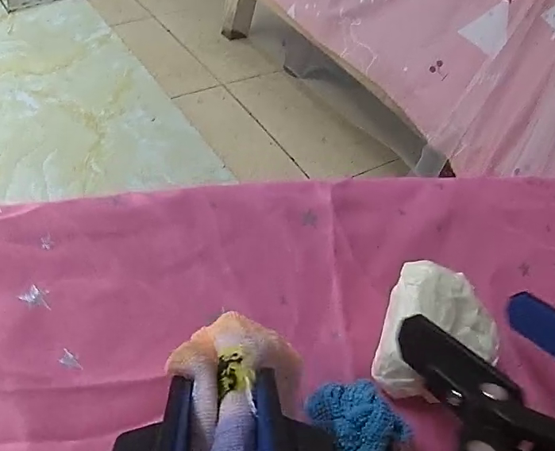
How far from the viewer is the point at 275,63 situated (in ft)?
5.449

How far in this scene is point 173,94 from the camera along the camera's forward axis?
1443 mm

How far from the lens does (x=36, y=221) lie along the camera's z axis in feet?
0.657

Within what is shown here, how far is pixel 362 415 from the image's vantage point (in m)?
0.157

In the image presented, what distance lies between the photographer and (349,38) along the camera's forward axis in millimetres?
1274

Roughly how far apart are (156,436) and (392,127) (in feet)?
4.502

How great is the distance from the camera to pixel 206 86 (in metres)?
1.501

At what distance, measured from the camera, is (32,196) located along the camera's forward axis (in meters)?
1.100

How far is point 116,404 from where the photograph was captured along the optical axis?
16.3cm

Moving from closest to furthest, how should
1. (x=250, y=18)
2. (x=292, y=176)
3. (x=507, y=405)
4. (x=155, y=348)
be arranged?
(x=507, y=405), (x=155, y=348), (x=292, y=176), (x=250, y=18)

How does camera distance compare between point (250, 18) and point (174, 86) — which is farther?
point (250, 18)

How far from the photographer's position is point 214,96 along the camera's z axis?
1.476 meters

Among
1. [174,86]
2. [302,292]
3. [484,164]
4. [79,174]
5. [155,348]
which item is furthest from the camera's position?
[174,86]

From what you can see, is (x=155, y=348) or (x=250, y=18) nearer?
(x=155, y=348)

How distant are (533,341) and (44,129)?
1.345 metres

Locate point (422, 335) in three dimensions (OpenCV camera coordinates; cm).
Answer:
(5.1, 3.7, 16.1)

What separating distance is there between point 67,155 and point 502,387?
1264 mm

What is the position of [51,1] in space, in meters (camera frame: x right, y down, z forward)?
(-0.879, -0.933, 1.670)

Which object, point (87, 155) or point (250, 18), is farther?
point (250, 18)

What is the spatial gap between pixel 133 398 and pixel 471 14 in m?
1.153

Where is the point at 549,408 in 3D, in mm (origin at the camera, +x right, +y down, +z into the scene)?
(141, 88, 207)

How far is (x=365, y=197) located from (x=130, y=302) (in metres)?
0.134

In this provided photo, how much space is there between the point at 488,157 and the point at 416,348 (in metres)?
1.022
